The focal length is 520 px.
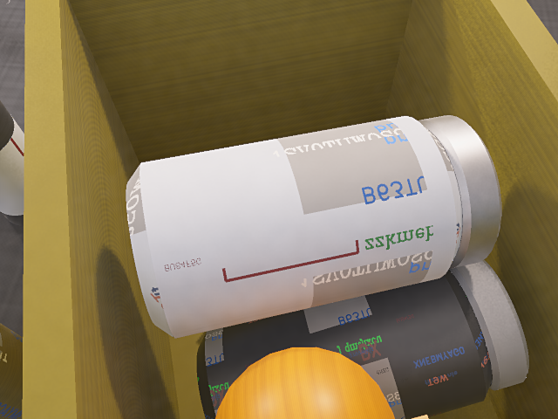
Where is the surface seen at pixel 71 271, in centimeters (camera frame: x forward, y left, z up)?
(15.7, 6.2, -1.9)

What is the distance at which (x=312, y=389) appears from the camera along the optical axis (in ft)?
0.491

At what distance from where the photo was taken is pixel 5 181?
0.314 meters

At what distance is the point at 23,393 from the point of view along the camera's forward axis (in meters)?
0.139

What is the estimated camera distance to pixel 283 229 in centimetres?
16.8

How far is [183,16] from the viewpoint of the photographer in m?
0.258

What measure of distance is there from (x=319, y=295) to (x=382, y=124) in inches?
2.64

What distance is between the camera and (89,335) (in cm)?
16.1

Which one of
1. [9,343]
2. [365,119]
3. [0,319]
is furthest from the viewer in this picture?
[365,119]

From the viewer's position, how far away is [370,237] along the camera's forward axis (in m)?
0.173

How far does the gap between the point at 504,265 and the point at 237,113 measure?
0.179 meters

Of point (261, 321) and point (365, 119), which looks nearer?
point (261, 321)

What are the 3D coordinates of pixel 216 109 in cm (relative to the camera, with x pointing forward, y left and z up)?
(32.1, 3.8, 6.1)

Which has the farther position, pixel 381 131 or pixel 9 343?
pixel 9 343

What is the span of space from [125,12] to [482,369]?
222mm

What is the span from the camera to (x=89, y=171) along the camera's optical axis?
0.206 metres

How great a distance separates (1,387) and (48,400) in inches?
5.62

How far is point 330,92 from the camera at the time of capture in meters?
0.332

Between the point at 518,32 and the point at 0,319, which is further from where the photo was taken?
the point at 0,319

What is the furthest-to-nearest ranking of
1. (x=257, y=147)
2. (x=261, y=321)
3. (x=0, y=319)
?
(x=0, y=319), (x=261, y=321), (x=257, y=147)

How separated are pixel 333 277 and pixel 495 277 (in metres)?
0.076

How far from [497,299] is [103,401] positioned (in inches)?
5.80

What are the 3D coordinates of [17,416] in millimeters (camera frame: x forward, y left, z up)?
(281, 141, -111)
